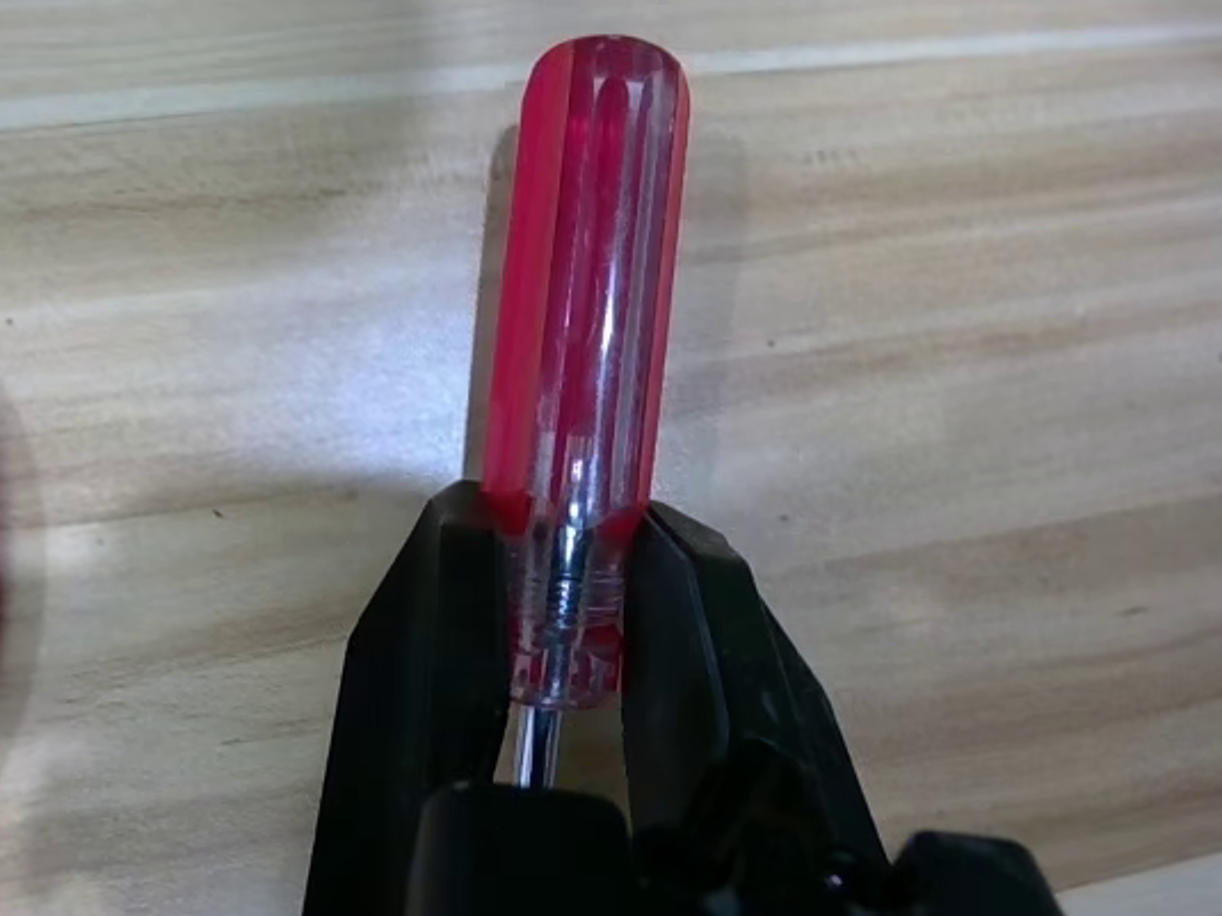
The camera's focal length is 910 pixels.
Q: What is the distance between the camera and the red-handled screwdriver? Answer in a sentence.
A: In this image, the depth of the red-handled screwdriver is roughly 0.106 meters.
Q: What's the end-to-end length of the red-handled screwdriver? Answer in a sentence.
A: The longest side of the red-handled screwdriver is approximately 0.085 meters.
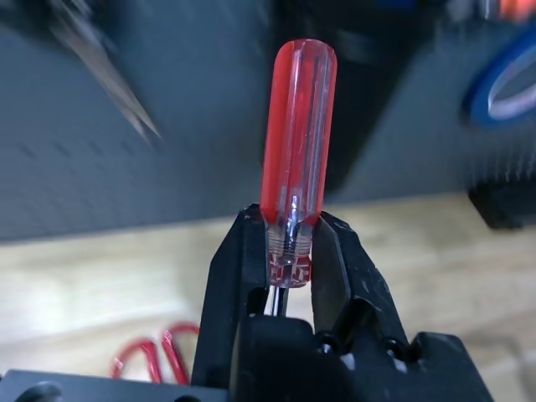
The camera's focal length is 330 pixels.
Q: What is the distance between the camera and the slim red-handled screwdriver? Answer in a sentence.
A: In this image, the depth of the slim red-handled screwdriver is roughly 0.121 meters.
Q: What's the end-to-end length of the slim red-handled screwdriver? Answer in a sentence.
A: The longest side of the slim red-handled screwdriver is approximately 0.092 meters.
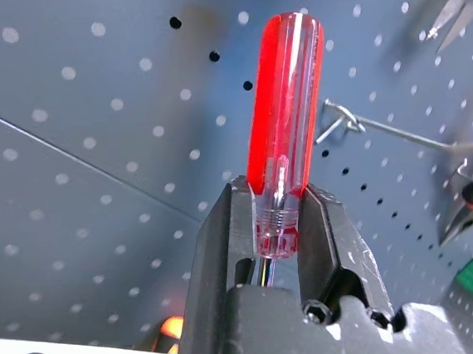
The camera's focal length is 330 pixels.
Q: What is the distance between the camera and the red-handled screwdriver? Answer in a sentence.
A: In this image, the depth of the red-handled screwdriver is roughly 0.105 meters.
